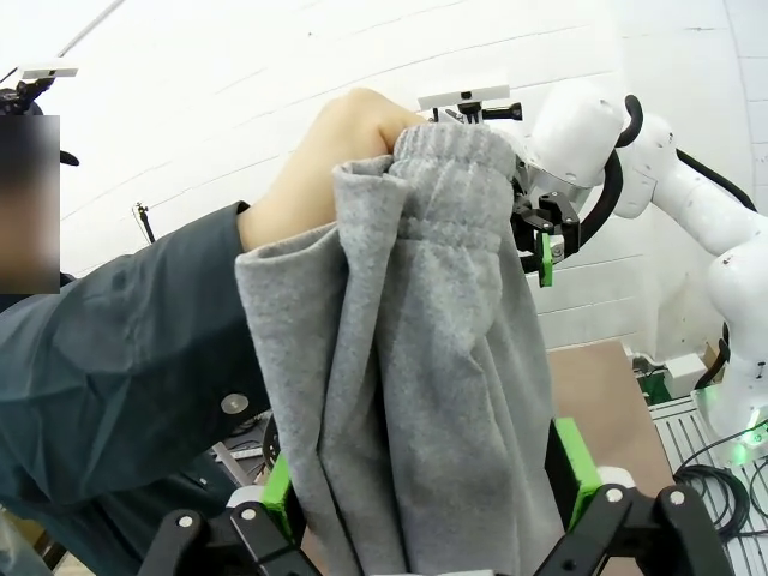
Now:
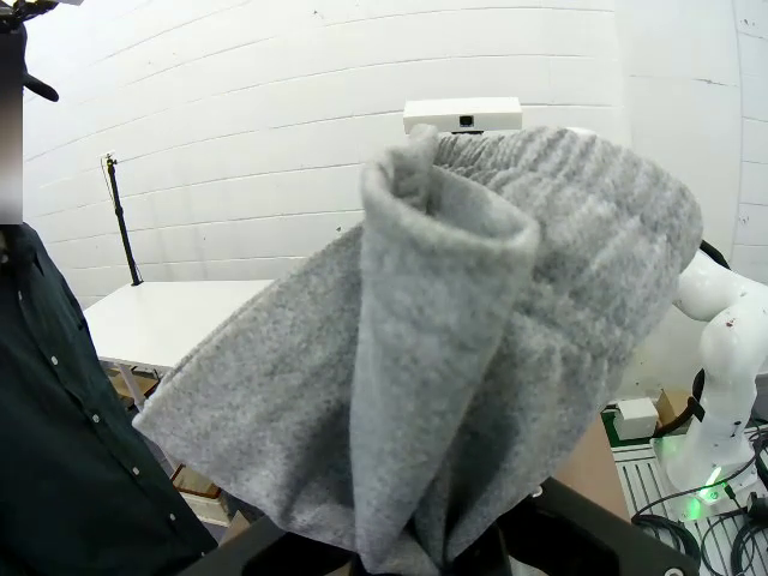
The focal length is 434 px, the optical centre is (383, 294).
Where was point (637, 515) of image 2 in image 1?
[683, 466]
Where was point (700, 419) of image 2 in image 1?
[728, 362]
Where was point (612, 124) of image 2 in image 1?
[614, 88]
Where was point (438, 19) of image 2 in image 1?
[427, 19]
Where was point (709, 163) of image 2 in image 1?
[716, 110]
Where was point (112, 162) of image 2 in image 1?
[143, 209]
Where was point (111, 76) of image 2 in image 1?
[127, 126]
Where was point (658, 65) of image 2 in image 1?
[647, 22]
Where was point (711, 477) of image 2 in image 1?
[750, 420]
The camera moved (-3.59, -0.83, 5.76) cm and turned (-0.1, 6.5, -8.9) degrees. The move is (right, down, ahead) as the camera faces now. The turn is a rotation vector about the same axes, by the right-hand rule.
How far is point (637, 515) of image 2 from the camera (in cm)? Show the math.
Same point in image 1: (683, 466)
Lens distortion: too large to triangulate
Depth ≈ 61.3 cm
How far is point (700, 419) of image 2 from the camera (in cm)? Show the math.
Same point in image 1: (728, 362)
Lens distortion: too large to triangulate
Depth ≈ 59.8 cm
